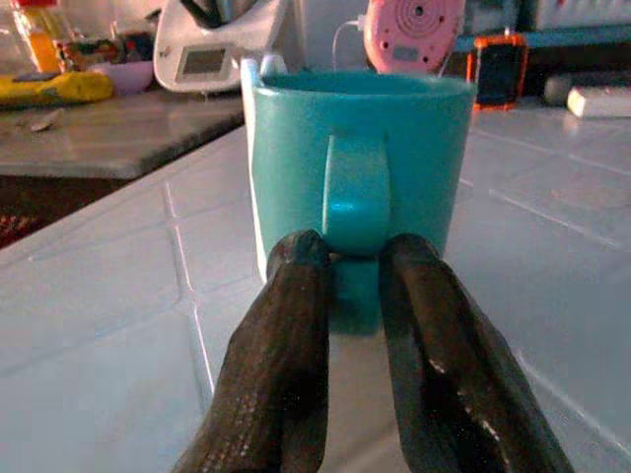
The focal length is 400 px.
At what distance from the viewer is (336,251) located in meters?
0.095

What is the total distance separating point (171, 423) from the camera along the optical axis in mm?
127

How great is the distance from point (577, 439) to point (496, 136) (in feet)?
1.150

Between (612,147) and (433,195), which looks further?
(612,147)

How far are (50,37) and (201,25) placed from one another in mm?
488

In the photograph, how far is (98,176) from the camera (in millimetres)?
430

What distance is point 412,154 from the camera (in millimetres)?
106

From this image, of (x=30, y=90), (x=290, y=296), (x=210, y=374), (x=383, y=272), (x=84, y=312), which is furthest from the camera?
(x=30, y=90)

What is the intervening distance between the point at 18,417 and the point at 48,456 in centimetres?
2.5

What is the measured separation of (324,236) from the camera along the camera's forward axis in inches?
3.69

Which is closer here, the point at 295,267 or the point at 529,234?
the point at 295,267

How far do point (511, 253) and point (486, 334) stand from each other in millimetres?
159

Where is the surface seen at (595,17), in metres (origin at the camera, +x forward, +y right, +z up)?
(0.491, 0.344, 0.262)

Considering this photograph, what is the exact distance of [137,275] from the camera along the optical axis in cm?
21.1

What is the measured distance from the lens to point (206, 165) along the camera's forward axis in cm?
39.4

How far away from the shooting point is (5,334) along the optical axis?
0.174 meters

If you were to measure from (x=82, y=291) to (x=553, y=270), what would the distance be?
9.15 inches

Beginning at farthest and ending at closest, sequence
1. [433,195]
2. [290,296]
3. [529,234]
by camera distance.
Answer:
[529,234]
[433,195]
[290,296]

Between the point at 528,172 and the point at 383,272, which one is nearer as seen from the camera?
the point at 383,272

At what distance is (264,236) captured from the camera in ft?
0.438

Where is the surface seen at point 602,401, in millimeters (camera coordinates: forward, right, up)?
(124, 90, -54)

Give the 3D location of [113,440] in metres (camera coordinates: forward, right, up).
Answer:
(0.122, -0.062, -0.065)

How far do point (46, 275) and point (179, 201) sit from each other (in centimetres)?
11.0
